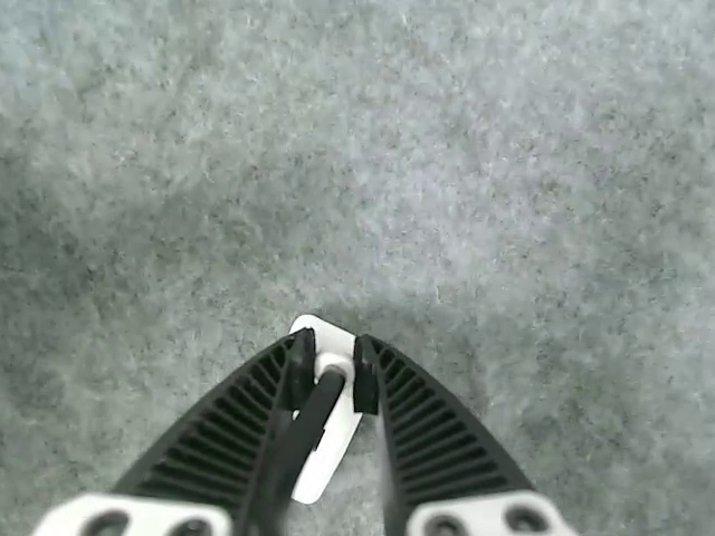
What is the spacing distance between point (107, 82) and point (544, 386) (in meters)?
0.18

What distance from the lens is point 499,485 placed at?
0.270 feet

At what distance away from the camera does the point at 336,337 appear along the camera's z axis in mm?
165

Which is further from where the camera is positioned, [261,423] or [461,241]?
[461,241]

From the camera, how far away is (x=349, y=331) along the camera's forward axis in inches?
6.69

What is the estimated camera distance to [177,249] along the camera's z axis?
170 millimetres

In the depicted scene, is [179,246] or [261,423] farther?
[179,246]

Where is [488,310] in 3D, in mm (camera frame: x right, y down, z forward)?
(47, 17, 174)

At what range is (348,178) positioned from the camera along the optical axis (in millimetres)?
176

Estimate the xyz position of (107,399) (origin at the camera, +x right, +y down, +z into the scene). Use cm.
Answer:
(-7.8, 4.4, 16.4)

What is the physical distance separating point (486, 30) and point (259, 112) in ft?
0.29

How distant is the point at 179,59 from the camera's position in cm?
17.7

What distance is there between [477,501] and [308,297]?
0.337 ft

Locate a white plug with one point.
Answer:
(321, 332)

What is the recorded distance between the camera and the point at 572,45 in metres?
0.19

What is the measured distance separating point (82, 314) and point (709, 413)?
0.703 ft

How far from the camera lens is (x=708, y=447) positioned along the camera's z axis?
173mm

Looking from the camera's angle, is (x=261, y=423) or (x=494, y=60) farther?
(x=494, y=60)
